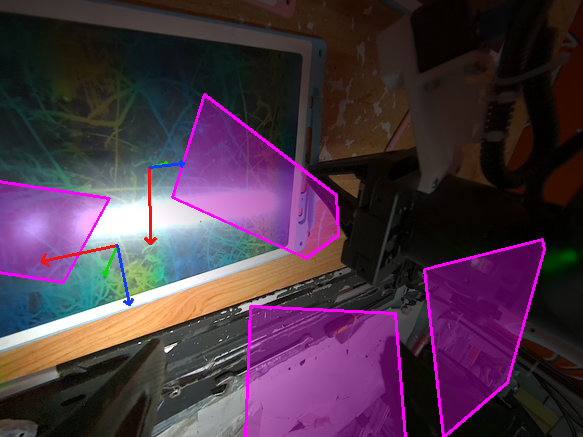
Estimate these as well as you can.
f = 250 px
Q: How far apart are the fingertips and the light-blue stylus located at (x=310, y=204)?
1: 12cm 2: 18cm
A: 2
